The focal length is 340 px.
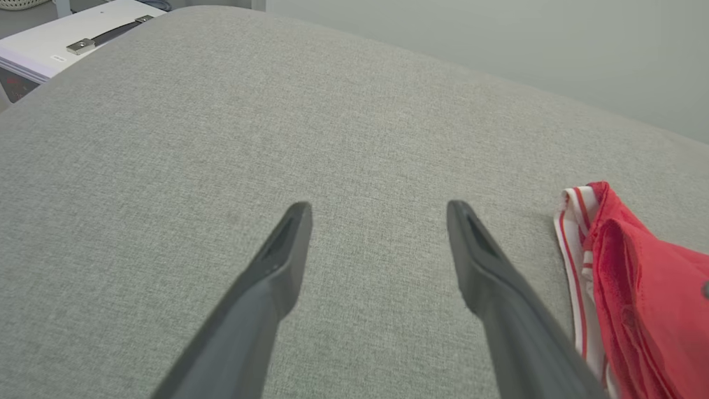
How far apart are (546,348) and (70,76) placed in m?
0.398

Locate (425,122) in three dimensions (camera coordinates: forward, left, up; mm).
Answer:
(319, -67, 74)

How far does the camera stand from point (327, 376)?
179 millimetres

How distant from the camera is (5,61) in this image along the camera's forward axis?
569 mm

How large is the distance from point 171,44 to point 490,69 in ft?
1.905

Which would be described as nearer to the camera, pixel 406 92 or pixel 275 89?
pixel 275 89

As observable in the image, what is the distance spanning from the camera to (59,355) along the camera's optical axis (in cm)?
16.0

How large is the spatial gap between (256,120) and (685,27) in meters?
0.754

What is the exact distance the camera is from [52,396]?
151 mm

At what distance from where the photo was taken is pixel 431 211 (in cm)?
25.1

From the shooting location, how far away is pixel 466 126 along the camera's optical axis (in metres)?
0.328

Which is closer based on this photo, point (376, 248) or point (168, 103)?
point (376, 248)

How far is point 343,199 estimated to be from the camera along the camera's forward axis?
24.4 cm

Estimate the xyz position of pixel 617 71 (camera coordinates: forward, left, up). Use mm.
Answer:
(628, -510, 248)

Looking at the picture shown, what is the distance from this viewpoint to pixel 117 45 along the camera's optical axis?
0.347 m

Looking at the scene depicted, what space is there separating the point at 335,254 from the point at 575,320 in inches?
6.28

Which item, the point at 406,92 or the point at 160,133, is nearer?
the point at 160,133

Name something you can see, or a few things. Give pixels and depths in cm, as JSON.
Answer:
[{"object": "garment", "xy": [659, 313], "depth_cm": 18.7}]
